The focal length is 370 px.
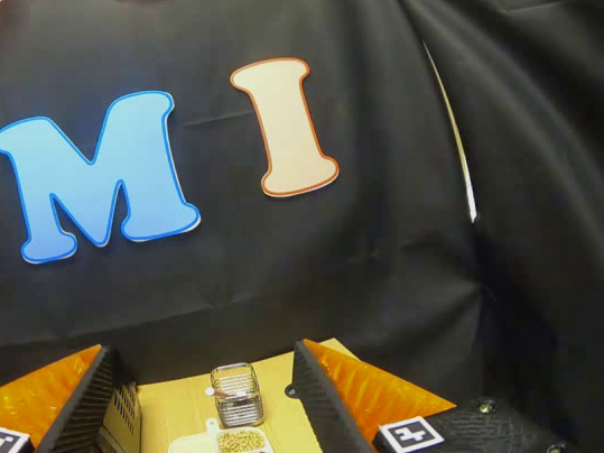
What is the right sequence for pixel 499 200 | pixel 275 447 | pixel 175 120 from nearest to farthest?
pixel 275 447
pixel 175 120
pixel 499 200

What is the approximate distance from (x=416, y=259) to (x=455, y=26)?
651mm

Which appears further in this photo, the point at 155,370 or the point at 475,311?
the point at 475,311

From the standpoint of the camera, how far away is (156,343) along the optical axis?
2.022ft

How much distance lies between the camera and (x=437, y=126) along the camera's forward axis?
83.7 centimetres

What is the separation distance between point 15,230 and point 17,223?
1.5 centimetres

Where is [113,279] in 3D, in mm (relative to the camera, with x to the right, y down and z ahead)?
(-328, 114, 571)

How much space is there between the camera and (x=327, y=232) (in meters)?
0.751

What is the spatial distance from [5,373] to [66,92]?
65.6 cm

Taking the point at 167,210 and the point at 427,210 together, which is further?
the point at 427,210

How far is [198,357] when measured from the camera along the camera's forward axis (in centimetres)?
65.7

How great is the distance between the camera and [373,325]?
0.819 meters

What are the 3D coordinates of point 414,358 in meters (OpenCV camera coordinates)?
(0.310, 0.377, 0.848)

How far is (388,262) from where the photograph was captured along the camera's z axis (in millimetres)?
823

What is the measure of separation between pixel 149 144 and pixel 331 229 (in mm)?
409

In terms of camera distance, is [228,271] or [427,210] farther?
[427,210]

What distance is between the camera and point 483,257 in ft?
2.836

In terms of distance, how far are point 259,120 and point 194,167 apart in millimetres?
169

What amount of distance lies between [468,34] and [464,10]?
0.070 meters

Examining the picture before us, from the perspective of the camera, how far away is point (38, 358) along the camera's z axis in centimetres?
51.0

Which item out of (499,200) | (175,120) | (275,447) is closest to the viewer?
(275,447)

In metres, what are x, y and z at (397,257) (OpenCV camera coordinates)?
(0.226, 0.082, 0.823)

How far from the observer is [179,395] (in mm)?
597
